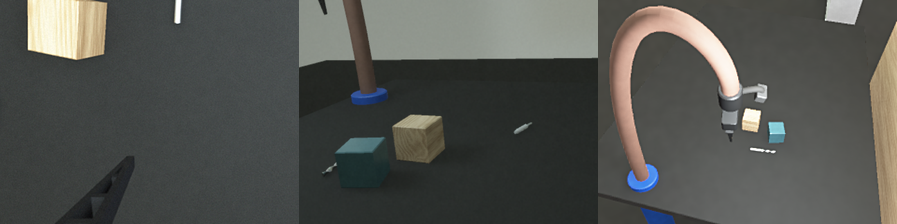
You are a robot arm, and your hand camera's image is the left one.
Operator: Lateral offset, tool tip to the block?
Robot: Best guess: 14 centimetres left.
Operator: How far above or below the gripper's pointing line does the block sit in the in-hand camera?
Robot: About 5 centimetres up.
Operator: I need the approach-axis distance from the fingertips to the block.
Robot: 20 centimetres.
